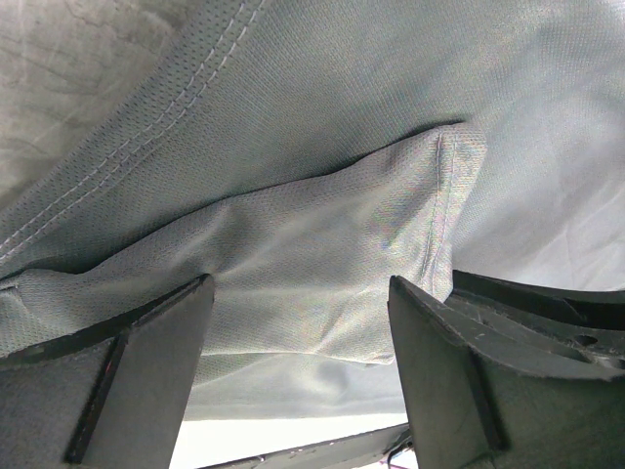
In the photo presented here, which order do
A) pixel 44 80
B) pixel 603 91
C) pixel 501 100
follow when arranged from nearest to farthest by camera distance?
pixel 44 80, pixel 501 100, pixel 603 91

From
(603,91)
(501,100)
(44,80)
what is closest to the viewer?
(44,80)

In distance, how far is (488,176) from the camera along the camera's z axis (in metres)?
0.178

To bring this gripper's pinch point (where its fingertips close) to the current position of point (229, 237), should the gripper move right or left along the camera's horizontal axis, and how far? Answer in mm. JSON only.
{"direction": "left", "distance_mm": 22}

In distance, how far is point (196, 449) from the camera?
0.267 meters

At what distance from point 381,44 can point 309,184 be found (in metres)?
0.048

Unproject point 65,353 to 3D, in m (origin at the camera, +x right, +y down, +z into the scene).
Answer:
(-0.047, 0.022, 0.072)

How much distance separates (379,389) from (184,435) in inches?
6.64

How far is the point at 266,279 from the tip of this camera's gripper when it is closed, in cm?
1.2

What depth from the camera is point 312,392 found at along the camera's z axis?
0.860 ft

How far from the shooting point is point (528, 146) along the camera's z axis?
0.175 metres

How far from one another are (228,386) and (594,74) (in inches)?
8.92

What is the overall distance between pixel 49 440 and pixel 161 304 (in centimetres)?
4.7

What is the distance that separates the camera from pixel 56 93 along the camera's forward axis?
0.270ft

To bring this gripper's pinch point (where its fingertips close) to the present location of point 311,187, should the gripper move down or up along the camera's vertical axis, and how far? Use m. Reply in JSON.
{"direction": "up", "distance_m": 0.035}

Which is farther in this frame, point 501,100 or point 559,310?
point 559,310

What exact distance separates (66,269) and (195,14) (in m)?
0.080

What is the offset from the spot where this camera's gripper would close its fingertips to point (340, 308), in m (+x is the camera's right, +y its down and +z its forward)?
(0.020, 0.017, 0.039)

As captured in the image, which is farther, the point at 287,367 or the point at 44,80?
the point at 287,367

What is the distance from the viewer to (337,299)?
182 mm

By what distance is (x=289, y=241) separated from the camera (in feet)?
0.474

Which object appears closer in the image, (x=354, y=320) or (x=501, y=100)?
(x=501, y=100)

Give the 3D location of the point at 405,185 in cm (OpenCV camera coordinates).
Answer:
(3.7, -2.0, 14.8)

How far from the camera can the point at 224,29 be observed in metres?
0.082

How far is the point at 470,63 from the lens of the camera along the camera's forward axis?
0.124 metres

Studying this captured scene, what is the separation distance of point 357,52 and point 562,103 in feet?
0.371

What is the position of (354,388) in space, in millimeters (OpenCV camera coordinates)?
(34, 119, 301)
